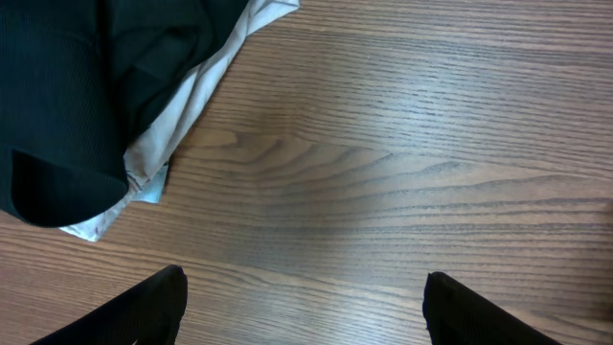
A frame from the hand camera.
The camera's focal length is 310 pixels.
| the black garment at (86,86) up/down offset (gripper frame) (centimeters; count down as positive) | -4 |
| the black garment at (86,86) sideways distance from gripper (centimeters; use signs: + is right) | -10 |
| tool tip to the black garment at (86,86) along axis (centimeters) | 8 |
